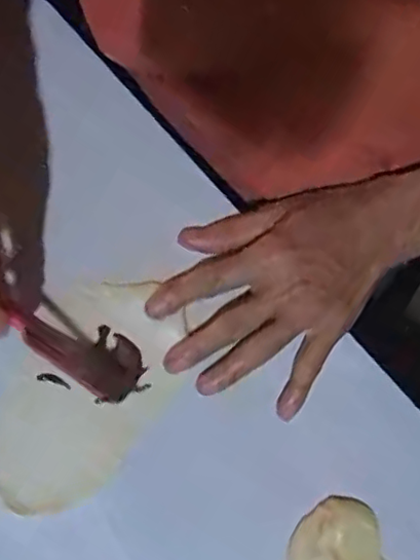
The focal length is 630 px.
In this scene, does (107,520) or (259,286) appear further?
(107,520)

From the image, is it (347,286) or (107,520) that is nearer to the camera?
(347,286)

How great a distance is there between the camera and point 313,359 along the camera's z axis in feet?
1.252

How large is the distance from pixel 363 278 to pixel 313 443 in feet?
0.398

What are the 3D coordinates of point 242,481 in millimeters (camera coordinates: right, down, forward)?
(23, 141, 429)

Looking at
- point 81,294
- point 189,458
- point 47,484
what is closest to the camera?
point 47,484

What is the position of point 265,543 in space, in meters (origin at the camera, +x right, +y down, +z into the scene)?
(0.037, 0.174, 0.400)

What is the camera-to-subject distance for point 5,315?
1.078 ft

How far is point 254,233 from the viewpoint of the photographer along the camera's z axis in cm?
39.8

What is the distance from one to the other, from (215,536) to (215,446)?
0.064 meters

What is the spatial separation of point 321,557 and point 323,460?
76 millimetres

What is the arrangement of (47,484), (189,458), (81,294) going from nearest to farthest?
(47,484) < (81,294) < (189,458)

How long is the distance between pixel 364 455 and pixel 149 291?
178 mm

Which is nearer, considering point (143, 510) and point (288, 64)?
point (288, 64)

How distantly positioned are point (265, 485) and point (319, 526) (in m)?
0.066

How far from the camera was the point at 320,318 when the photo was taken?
380mm

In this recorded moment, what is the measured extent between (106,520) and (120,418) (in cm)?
9.9

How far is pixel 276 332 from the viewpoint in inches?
14.93

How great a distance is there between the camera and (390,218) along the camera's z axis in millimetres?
383

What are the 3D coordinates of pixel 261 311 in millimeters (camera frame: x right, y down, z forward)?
(30, 19, 375)

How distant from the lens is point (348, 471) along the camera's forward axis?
0.410 metres

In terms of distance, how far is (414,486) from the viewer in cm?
38.8

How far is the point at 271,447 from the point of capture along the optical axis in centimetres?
43.5
